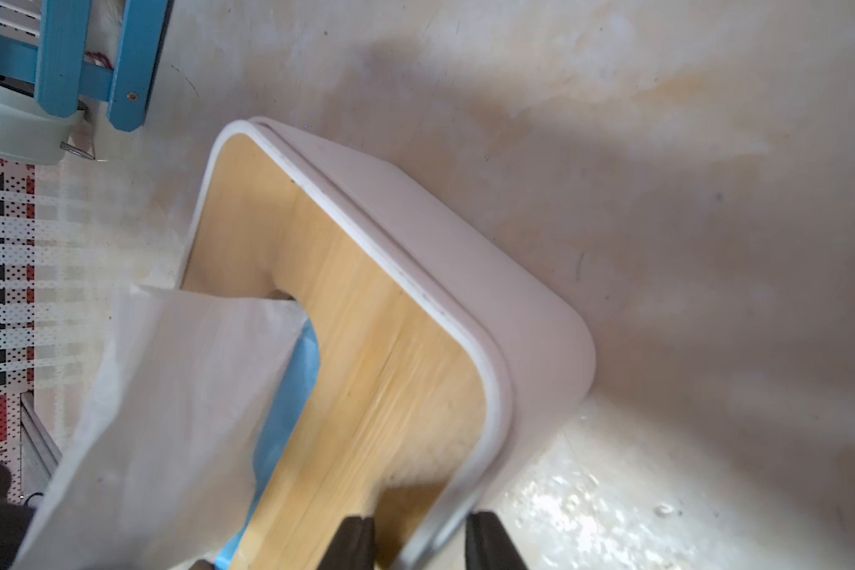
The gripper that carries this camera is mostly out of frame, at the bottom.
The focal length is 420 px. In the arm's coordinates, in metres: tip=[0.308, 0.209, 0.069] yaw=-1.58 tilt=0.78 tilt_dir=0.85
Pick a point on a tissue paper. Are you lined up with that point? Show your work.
Tissue paper: at (188, 415)
Going straight down, the gripper lands at: (418, 546)
Error right in the image ~ -0.048 m
Error up in the image ~ 0.026 m
Image right, in the arm's axes = (cos(yaw), sin(yaw)) = (cos(-1.58), sin(-1.58)) = (-0.009, -1.000)
Image up, in the arm's axes = (-sin(yaw), cos(yaw)) = (1.000, -0.009)
Move = error right * image right + error up * image up = -0.048 * (-0.009, -1.000) + 0.026 * (1.000, -0.009) = (0.026, 0.048) m
New position = tip + move = (0.308, 0.209) + (0.026, 0.048) = (0.334, 0.257) m
Distance to move = sqrt(0.026**2 + 0.048**2) = 0.055 m
Lined up (within 0.02 m)? 0.055 >= 0.02, so no
